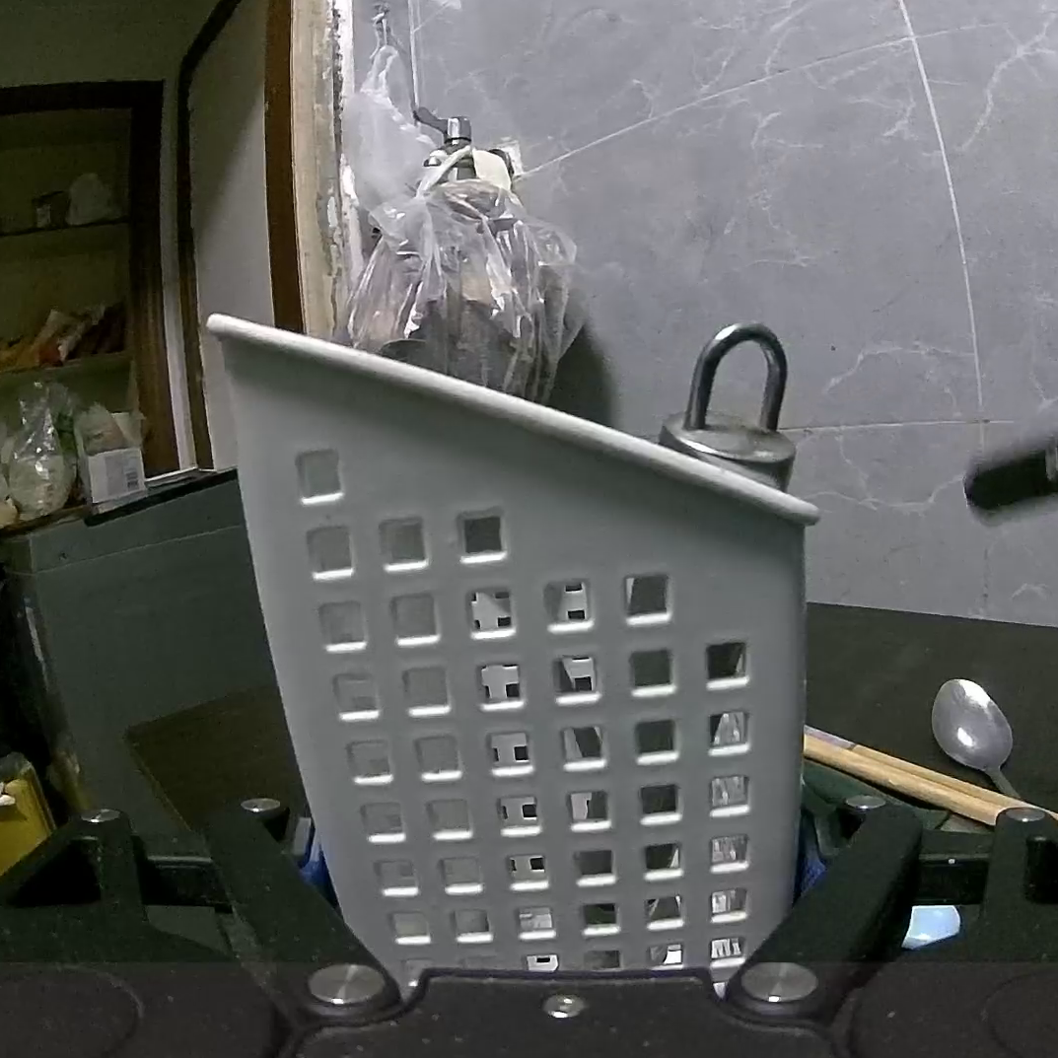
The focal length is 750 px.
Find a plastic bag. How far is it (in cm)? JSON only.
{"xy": [465, 284], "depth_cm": 55.0}
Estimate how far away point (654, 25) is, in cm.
53.3
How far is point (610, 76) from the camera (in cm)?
58.4
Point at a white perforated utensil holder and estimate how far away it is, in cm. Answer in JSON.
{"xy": [536, 622], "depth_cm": 8.5}
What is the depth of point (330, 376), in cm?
7.9
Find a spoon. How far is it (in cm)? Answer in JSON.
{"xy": [969, 725], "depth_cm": 29.1}
